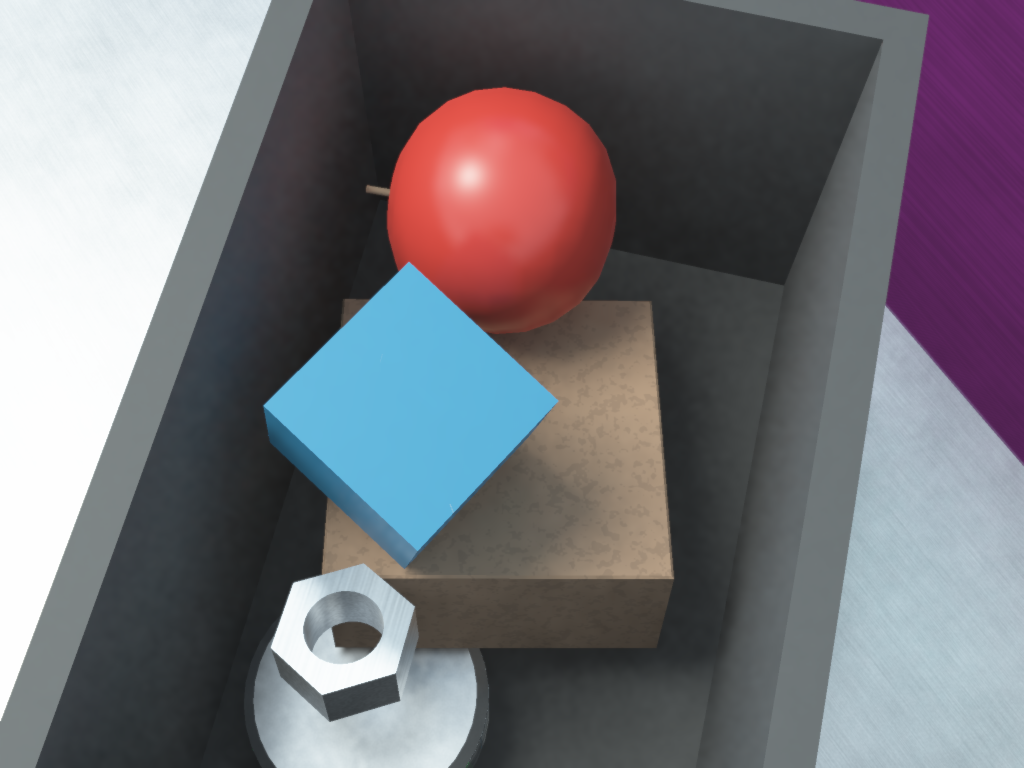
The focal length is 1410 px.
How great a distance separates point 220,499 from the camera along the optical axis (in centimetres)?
45.9

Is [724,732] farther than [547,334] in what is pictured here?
No

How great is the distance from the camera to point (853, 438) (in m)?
0.382

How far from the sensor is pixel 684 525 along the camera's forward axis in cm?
54.6

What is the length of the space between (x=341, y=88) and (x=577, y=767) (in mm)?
258

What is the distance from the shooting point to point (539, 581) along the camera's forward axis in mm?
445

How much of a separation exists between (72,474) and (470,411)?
0.229 meters

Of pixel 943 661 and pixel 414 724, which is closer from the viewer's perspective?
pixel 414 724

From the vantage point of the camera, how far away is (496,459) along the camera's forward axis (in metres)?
0.396

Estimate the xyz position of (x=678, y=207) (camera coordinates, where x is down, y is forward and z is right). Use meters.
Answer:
(-0.069, 0.551, 0.065)

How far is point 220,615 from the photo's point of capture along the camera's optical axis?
491 mm

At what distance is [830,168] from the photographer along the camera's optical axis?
1.649 feet

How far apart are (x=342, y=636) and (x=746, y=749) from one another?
154 mm

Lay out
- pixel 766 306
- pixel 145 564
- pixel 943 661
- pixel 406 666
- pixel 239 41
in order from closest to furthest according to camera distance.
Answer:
pixel 145 564, pixel 406 666, pixel 943 661, pixel 766 306, pixel 239 41

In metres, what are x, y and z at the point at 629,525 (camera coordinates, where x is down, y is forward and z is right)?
(0.046, 0.455, 0.038)

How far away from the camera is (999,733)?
20.43 inches

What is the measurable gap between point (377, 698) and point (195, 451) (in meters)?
0.092

